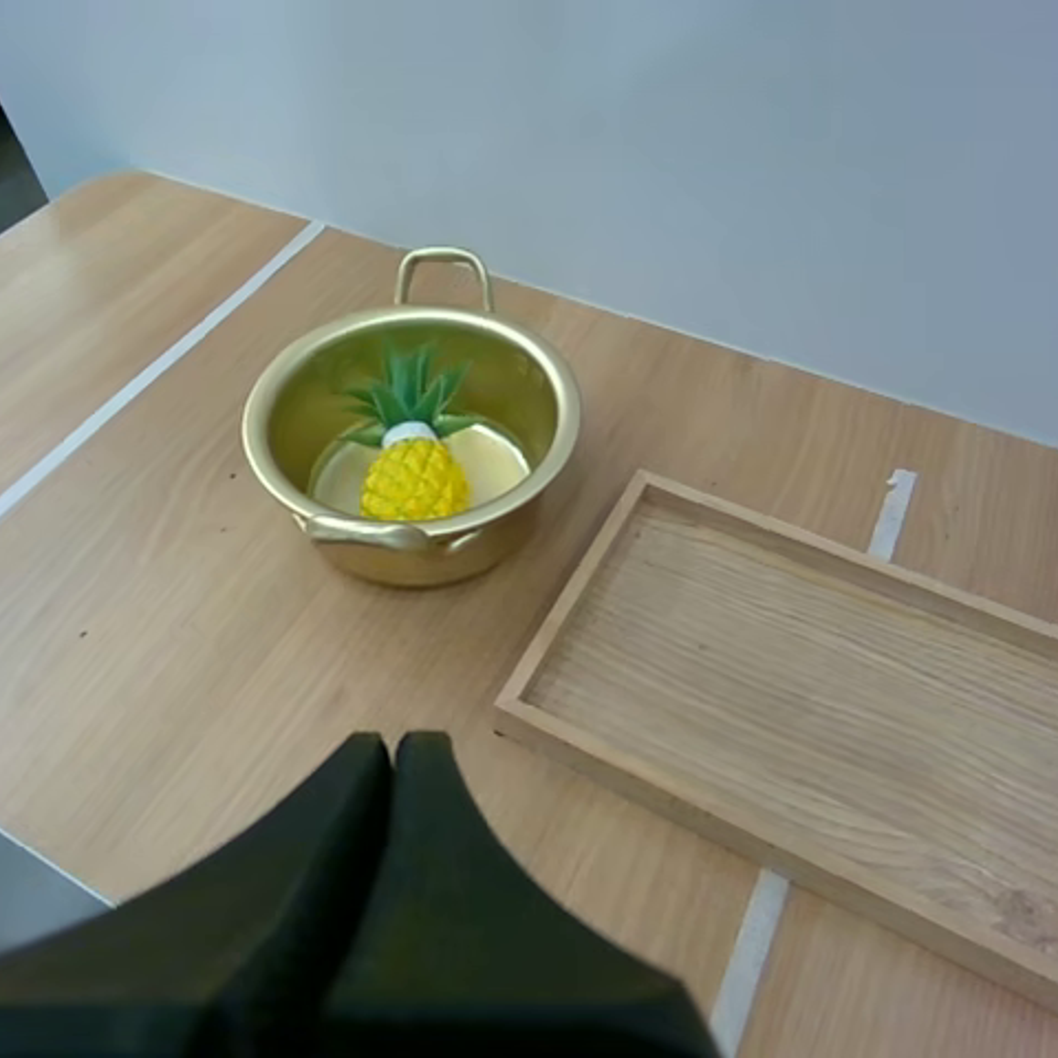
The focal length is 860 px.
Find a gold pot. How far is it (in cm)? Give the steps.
Location: (519, 386)
Edges: (331, 324), (517, 545)
Size in pixels = sqrt((517 - 331)^2 + (545 - 324)^2) = 289 px
True size ≈ 15.9 cm
Depth = focal length * true size / size in pixels = 860 * 15.9 / 289 = 47.3 cm
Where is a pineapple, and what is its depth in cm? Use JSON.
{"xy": [415, 483], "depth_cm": 41.0}
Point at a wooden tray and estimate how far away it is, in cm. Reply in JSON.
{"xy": [940, 759], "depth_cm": 36.8}
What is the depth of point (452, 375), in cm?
47.4
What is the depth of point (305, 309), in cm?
59.0
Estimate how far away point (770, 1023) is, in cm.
31.4
